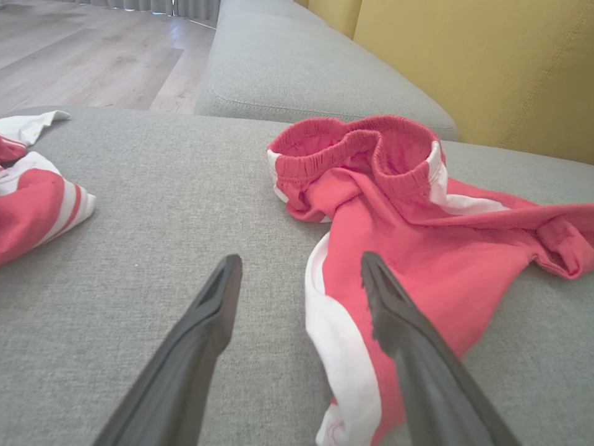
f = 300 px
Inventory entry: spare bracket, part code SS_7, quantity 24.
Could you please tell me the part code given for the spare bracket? SS_7
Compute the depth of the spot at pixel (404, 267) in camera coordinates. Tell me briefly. Close to 7.7 inches.
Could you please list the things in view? There are red and white garments, a grey cushioned seat, a yellow backrest, a wood-look floor and two dark gripper fingers.
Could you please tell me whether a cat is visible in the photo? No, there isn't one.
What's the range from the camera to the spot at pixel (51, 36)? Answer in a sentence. It's about 72.1 inches away.
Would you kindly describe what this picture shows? A two-fingered gripper is held over a grey upholstered seat with crumpled red and white clothing lying on it.
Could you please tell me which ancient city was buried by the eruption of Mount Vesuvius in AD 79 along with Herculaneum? Pompeii was buried by that eruption.
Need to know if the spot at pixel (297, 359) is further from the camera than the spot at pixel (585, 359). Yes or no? no
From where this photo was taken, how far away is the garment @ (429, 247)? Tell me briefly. Roughly 8.1 inches.
